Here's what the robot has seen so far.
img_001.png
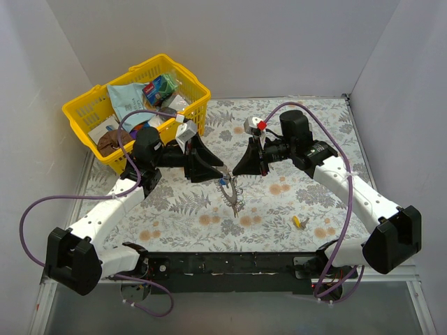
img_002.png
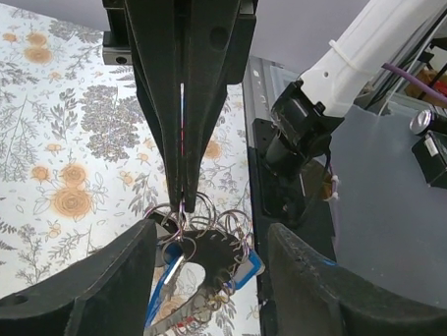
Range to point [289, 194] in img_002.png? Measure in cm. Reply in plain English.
Depth: 57.8 cm.
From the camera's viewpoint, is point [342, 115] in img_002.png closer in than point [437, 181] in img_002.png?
Yes.
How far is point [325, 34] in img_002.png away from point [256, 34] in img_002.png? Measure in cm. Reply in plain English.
Close to 13.5 cm.
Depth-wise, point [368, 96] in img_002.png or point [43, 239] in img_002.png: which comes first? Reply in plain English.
Point [43, 239] in img_002.png is in front.
